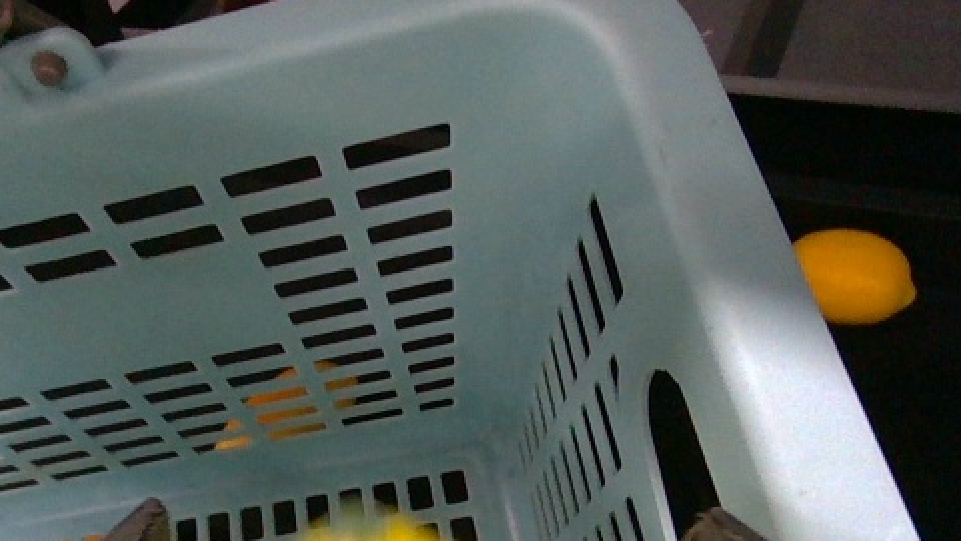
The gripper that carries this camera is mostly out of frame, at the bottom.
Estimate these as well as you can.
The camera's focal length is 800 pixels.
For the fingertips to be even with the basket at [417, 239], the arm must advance 126 millimeters.
